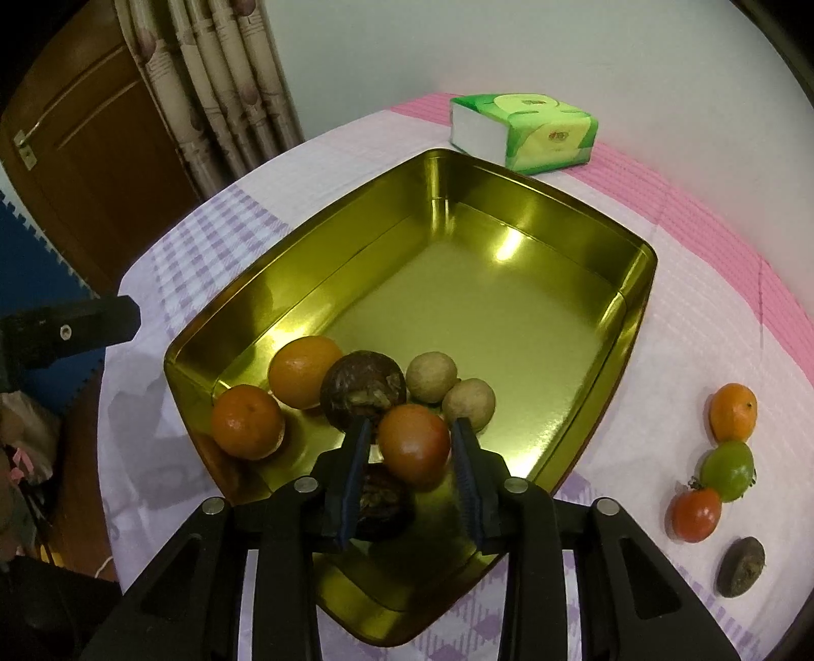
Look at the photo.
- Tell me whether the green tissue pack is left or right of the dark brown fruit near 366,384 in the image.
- Right
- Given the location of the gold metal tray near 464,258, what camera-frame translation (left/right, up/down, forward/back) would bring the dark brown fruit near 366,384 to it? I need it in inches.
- Right 2.2 in, then up 2.9 in, then forward 2.9 in
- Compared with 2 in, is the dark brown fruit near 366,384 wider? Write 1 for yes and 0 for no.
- 0
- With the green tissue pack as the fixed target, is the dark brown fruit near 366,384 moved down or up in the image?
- Up
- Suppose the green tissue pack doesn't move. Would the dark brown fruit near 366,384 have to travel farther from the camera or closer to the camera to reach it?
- Farther
